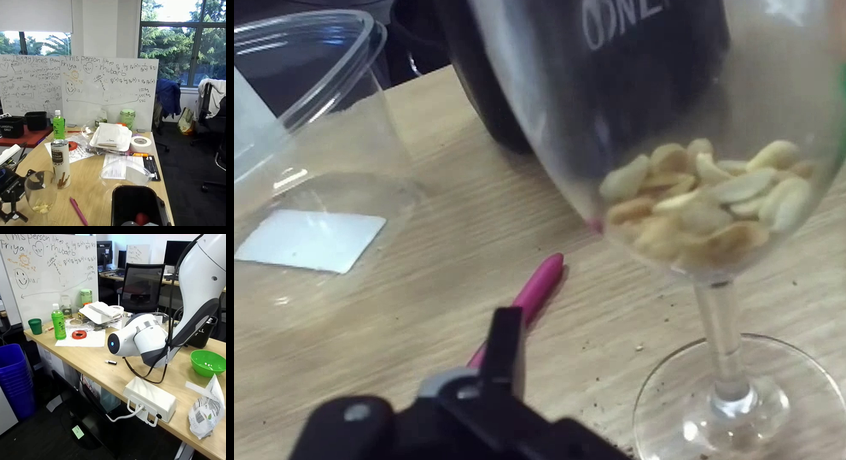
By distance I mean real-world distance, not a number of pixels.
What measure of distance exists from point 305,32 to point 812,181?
1.169 ft

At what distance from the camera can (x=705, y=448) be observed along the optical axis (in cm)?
23.1

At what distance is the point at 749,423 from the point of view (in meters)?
0.231

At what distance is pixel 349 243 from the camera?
1.307 ft

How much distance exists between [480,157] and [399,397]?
18.6 centimetres

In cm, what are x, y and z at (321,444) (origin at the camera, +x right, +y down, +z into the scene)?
(-3.4, 3.4, 10.0)

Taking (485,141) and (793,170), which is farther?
(485,141)

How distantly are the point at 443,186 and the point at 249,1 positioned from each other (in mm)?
2440

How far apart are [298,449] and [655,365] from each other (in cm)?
19.1

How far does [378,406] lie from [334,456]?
0.014 m

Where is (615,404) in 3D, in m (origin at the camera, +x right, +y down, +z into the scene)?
(0.032, 0.074, 0.259)

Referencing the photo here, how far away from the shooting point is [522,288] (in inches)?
12.36

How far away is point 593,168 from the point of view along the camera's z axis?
0.124 m

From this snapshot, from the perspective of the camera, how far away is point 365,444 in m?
0.099

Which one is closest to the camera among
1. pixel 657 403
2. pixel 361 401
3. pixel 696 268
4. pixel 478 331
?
pixel 361 401

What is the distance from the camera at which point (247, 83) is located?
1.404 feet

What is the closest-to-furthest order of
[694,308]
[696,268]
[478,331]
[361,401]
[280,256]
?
[361,401], [696,268], [694,308], [478,331], [280,256]

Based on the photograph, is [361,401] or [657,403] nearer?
[361,401]

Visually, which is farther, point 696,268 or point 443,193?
point 443,193

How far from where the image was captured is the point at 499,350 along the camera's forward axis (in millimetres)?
132

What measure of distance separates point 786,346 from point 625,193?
6.43 inches

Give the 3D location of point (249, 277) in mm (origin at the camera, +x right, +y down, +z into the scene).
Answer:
(-180, 30, 404)

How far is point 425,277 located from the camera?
1.166 feet
